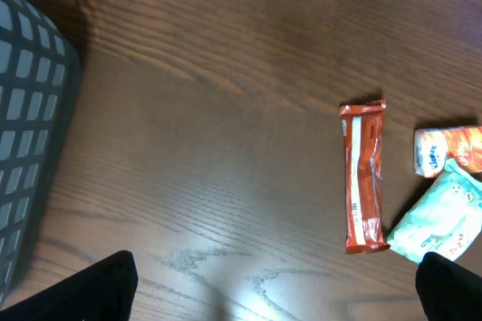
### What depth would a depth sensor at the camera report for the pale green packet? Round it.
33 centimeters

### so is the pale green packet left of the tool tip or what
Nope

